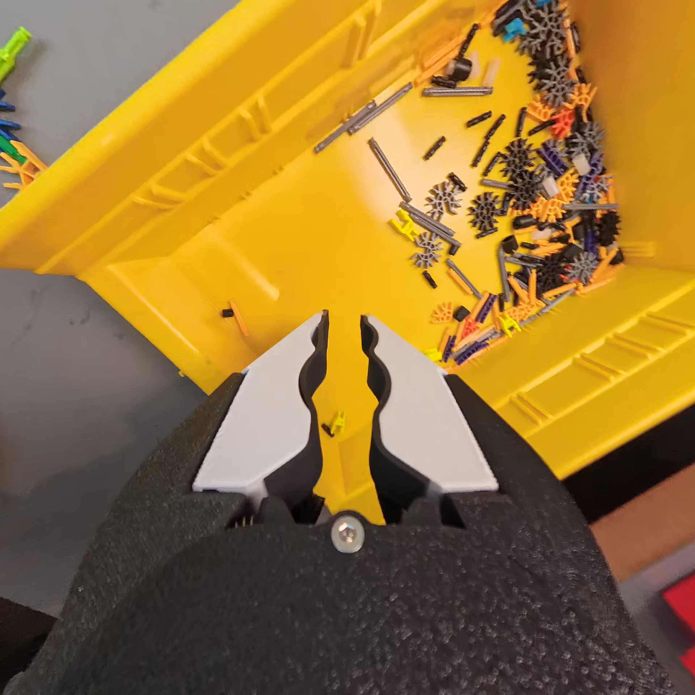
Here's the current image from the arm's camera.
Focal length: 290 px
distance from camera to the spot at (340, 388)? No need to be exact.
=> Close to 23 cm.
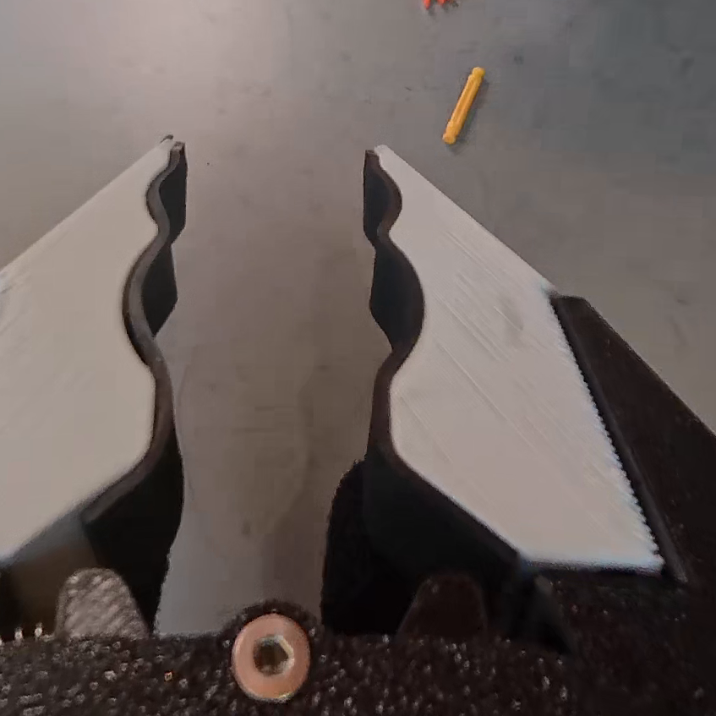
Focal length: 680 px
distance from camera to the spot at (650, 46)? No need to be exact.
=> Close to 20 cm.
